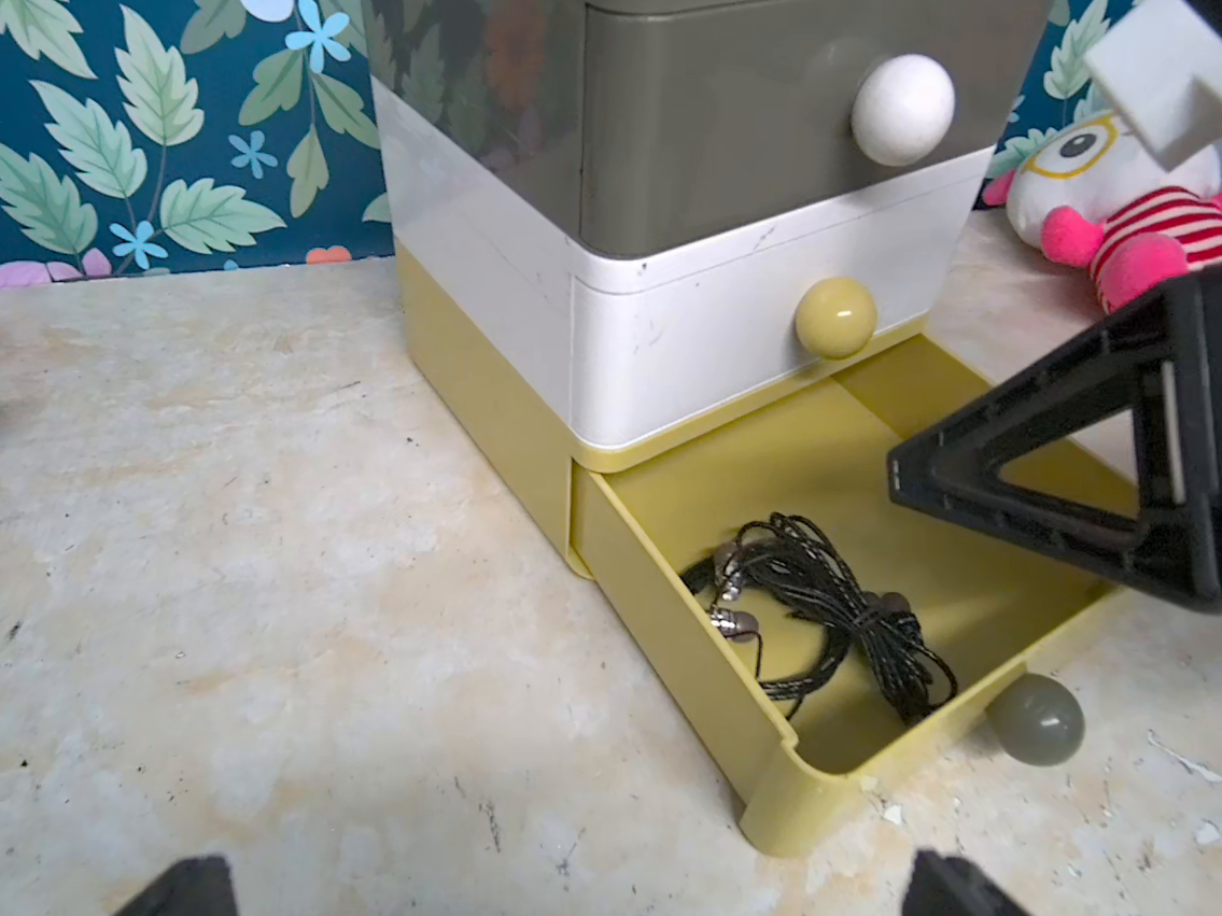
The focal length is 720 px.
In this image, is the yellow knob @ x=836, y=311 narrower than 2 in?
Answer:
Yes
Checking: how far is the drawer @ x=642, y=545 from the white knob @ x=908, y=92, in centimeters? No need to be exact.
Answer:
16 cm
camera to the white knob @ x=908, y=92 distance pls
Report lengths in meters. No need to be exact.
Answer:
0.21 m
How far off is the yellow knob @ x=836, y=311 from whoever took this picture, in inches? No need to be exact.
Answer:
10 in
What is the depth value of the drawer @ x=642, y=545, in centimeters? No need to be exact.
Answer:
26 cm
